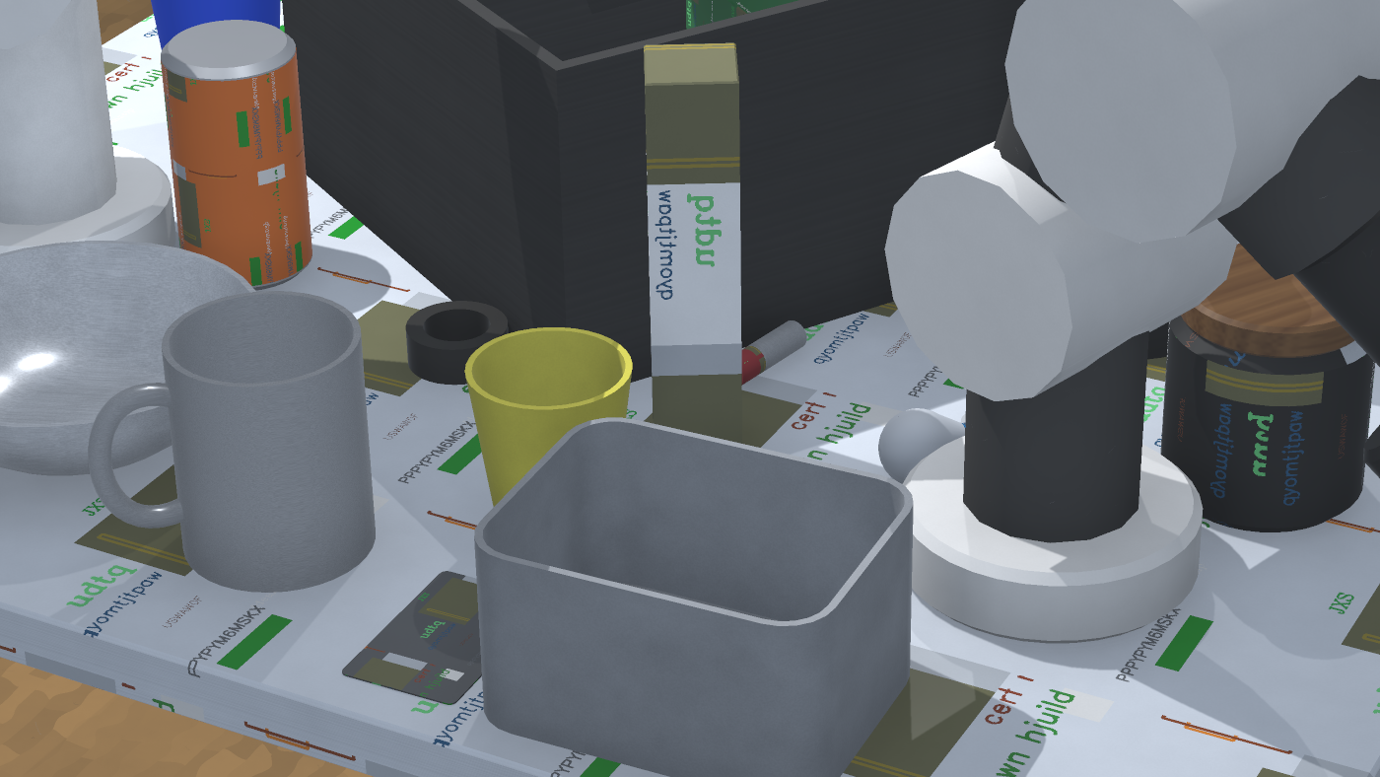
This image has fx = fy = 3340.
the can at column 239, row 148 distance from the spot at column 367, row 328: 0.11 metres
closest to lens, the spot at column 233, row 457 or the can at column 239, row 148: The spot at column 233, row 457
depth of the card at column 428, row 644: 1.39 metres
